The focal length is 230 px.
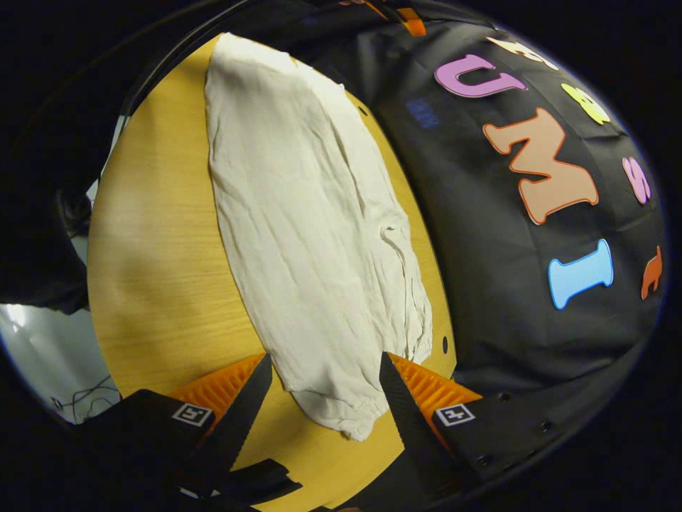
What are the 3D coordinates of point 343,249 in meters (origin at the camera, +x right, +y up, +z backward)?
(0.003, 0.009, -0.276)

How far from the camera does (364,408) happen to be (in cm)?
20.2

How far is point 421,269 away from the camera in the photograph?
0.57 metres

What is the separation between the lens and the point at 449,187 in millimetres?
696

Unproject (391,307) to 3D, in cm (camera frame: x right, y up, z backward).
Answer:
(7.2, -8.2, -30.9)

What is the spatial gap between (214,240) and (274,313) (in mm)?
84

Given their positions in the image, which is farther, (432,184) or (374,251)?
(432,184)

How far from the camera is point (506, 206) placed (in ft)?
1.90

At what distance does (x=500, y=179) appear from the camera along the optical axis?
580 millimetres

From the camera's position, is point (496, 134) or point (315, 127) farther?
point (496, 134)

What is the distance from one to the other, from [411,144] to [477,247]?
0.50 meters

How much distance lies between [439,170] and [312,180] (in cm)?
63.2

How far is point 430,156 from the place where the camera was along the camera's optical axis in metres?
0.72

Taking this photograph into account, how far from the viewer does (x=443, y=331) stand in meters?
0.61

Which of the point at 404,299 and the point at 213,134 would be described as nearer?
the point at 213,134

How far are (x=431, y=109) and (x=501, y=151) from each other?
1.029 feet

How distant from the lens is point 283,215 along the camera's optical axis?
223 millimetres
